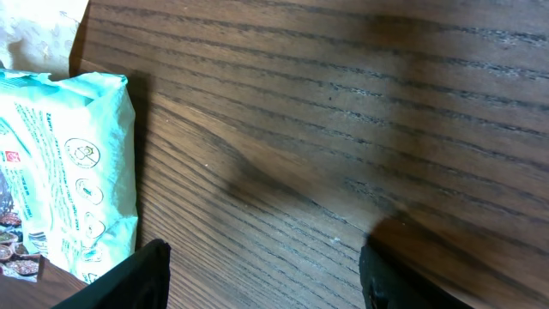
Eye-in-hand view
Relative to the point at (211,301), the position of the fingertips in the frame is higher.
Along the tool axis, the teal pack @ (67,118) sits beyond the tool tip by 2.5 cm.
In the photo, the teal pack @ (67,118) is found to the left of the gripper.
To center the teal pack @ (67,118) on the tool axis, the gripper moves 7.5 cm left and 4.1 cm up.
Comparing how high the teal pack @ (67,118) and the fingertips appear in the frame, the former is higher.
